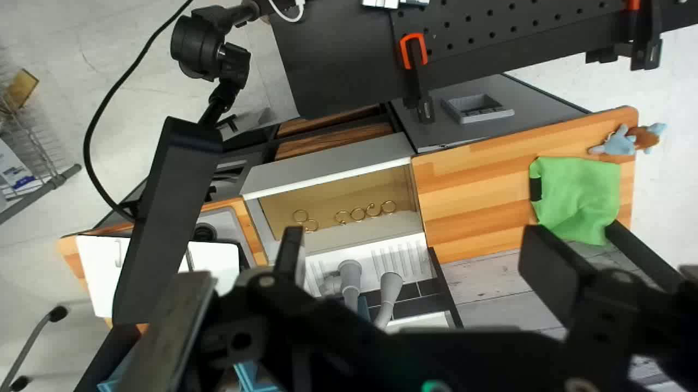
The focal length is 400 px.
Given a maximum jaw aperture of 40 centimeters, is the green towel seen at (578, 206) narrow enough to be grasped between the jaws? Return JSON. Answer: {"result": true}
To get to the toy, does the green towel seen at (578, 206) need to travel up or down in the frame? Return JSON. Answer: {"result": "up"}
